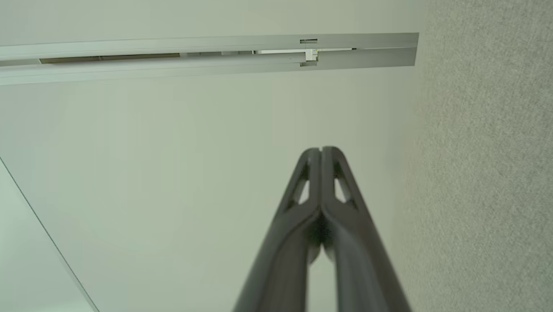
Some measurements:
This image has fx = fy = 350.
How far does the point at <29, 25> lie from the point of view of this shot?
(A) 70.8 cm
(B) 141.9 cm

A

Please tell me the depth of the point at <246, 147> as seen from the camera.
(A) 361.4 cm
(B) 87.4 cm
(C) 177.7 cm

B

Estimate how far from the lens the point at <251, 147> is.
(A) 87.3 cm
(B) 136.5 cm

A

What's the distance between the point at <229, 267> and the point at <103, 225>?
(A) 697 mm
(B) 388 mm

B

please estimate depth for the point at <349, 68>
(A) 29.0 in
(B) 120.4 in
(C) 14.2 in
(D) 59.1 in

A

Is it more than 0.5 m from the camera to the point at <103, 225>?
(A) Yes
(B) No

A

